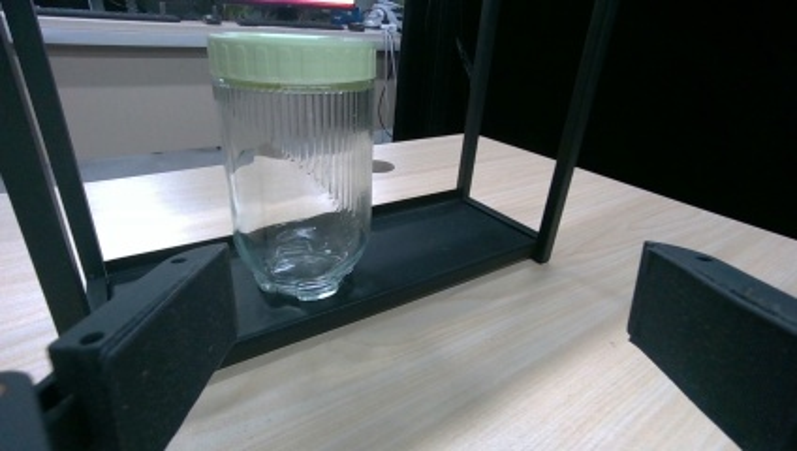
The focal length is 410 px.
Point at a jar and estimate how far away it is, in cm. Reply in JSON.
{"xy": [296, 170], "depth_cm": 18.9}
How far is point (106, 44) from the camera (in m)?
1.250
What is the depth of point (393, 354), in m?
0.225
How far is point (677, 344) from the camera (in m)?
0.069
